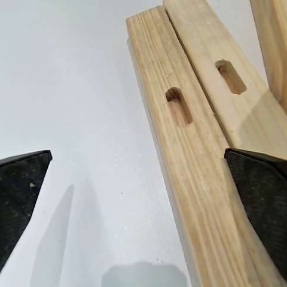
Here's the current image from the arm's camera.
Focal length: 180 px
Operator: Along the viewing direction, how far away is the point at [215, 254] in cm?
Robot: That's 8.1 centimeters.
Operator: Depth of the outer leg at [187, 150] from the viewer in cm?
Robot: Depth: 10.6 centimeters.
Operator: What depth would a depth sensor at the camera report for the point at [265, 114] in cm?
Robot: Maybe 10.7 centimeters.
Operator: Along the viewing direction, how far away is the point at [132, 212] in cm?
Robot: Maybe 11.9 centimeters.
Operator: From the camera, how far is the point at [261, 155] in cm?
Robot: That's 7.4 centimeters.
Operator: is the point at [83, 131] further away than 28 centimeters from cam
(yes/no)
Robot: No.
